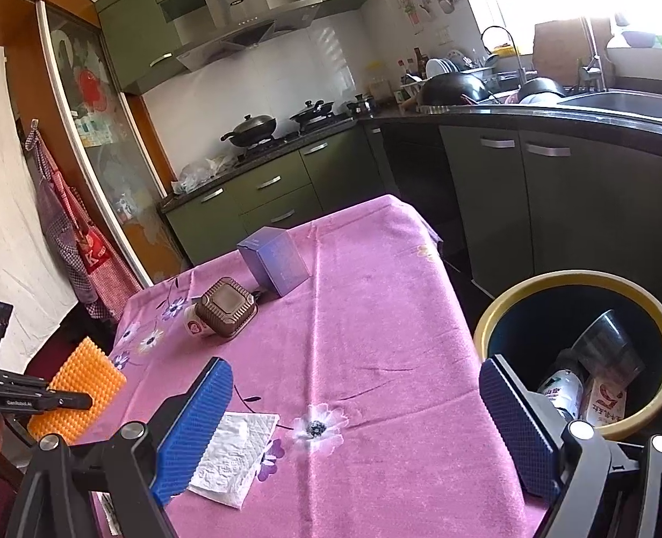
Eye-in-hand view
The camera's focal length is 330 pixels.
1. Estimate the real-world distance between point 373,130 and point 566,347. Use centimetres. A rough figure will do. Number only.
154
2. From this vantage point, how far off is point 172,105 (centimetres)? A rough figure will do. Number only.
196
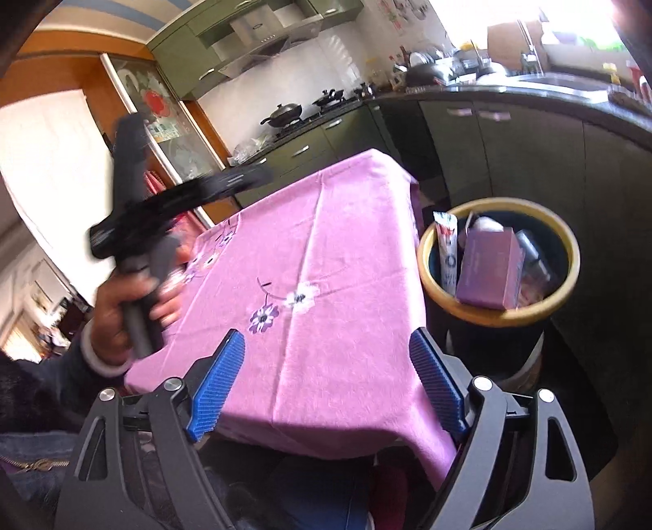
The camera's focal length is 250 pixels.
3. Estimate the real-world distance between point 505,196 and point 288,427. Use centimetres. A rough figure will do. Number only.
86
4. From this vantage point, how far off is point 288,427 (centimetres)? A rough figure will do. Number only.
18
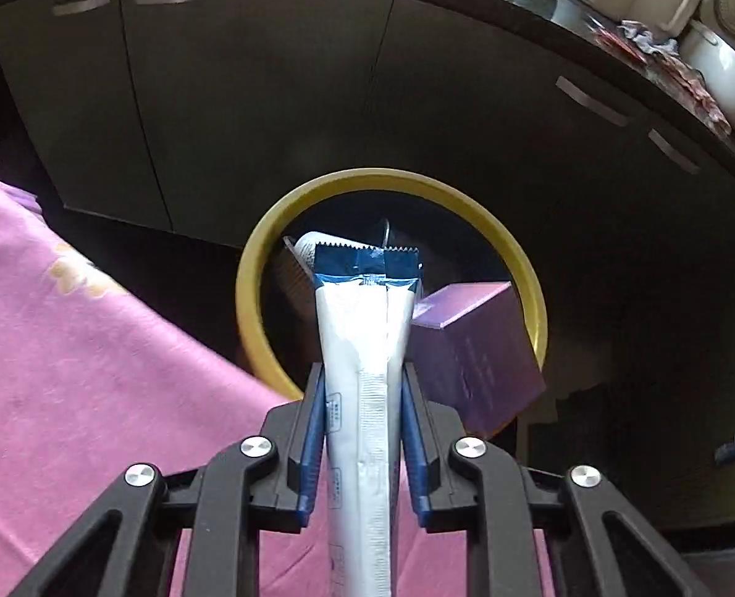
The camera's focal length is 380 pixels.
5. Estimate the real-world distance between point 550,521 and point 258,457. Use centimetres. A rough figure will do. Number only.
6
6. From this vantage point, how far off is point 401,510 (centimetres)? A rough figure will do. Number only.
15
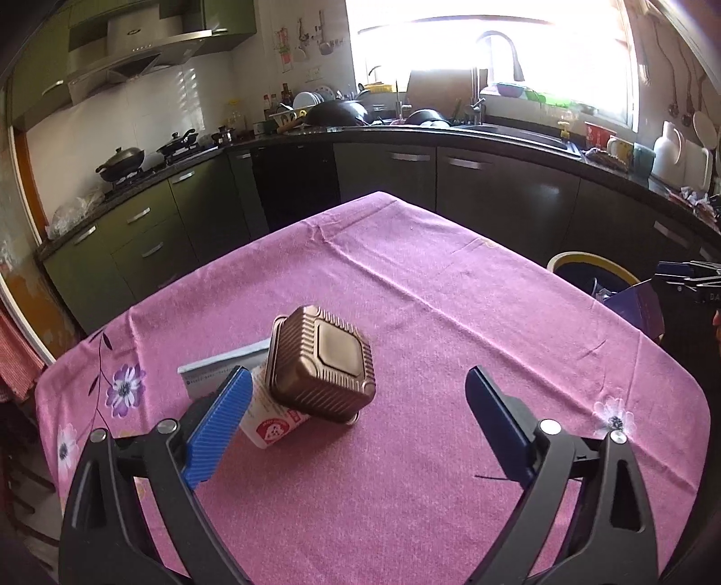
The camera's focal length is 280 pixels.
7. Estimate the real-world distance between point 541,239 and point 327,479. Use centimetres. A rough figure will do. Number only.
75
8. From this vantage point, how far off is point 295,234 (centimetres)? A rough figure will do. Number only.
34
